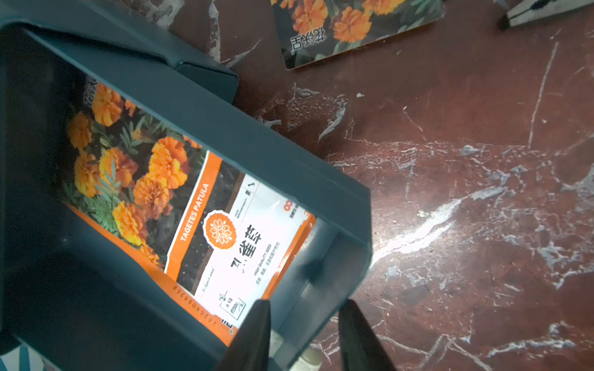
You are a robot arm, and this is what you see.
The surface at 69,326 sits 7.2 inches from the camera.
The nearer to the camera, of the surface at 508,19 and the surface at 463,40, is the surface at 508,19.
The surface at 364,123 and the surface at 508,19 are 3.9 inches apart.
The nearer to the camera, of the surface at 473,332 and the surface at 360,19, is the surface at 360,19.
From the lens, the surface at 364,123 is about 7.5 inches away.
The surface at 23,320 appears at a camera distance of 6.8 inches.
